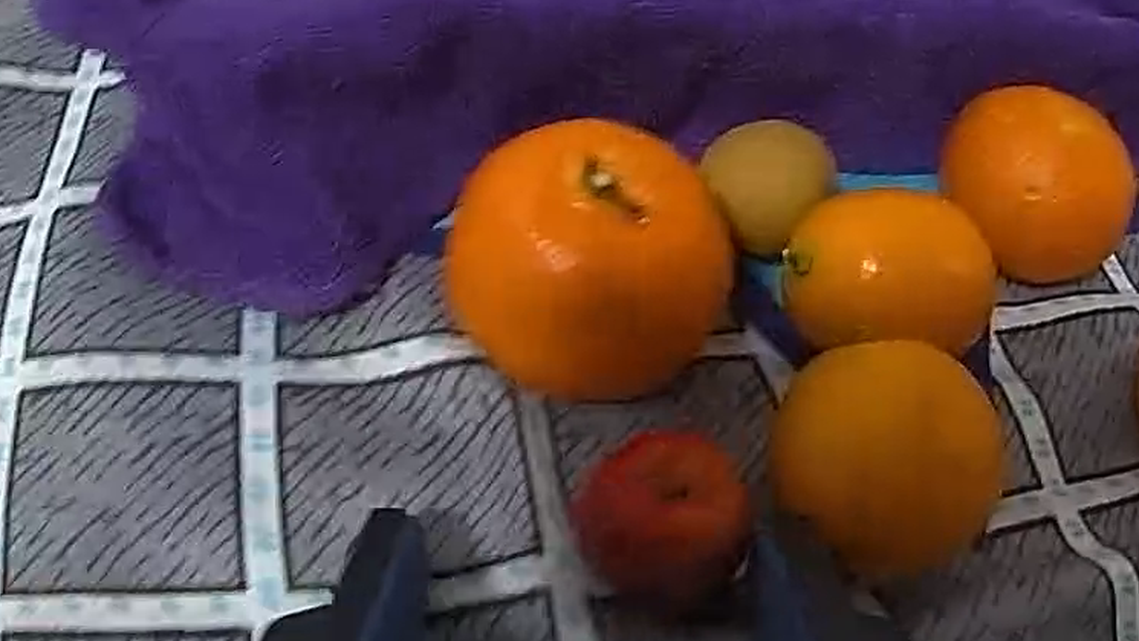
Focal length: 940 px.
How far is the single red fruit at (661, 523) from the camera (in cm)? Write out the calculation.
Actual size ≈ 2.3 cm
Endpoints: (591, 571), (741, 471)
Size in the image = √((741 - 591)² + (571 - 471)²) = 180 px
Depth = focal length × actual size / size in the image = 940 × 2.3 / 180 = 12.0 cm
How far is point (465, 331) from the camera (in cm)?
13.6
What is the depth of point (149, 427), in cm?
12.9
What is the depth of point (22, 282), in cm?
14.1
